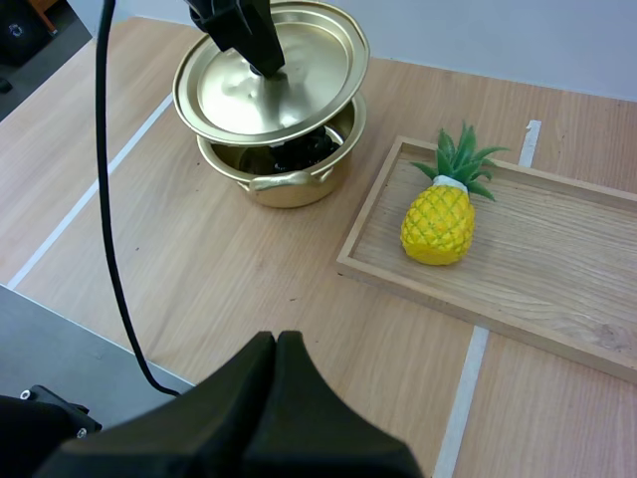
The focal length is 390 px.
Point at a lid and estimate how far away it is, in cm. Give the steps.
Pixel: (235, 107)
Edges: (183, 119), (362, 33)
Size in pixels = √((362 − 183)² + (119 − 33)²) = 199 px
True size ≈ 17.1 cm
Distance = focal length × true size ÷ size in pixels = 390 × 17.1 ÷ 199 = 33.5 cm
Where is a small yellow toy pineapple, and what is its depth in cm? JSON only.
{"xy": [436, 233], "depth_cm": 30.1}
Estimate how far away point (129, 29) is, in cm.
62.3
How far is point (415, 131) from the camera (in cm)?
44.1
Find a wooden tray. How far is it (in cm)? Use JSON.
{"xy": [544, 278], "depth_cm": 32.8}
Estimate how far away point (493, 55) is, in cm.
44.8
